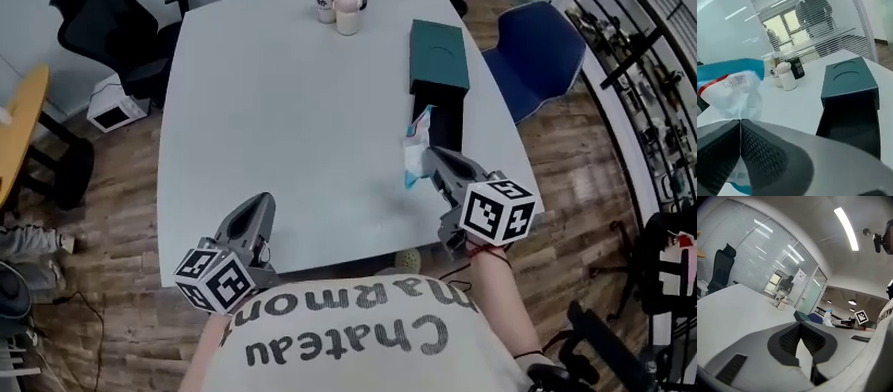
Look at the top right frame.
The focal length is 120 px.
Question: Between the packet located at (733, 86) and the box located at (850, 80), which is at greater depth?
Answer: box

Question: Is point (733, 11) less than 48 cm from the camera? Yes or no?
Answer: no

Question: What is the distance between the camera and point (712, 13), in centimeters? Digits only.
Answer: 105.9

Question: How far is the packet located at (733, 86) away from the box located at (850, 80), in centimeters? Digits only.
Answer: 36.1

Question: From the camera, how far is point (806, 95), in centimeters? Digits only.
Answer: 55.8

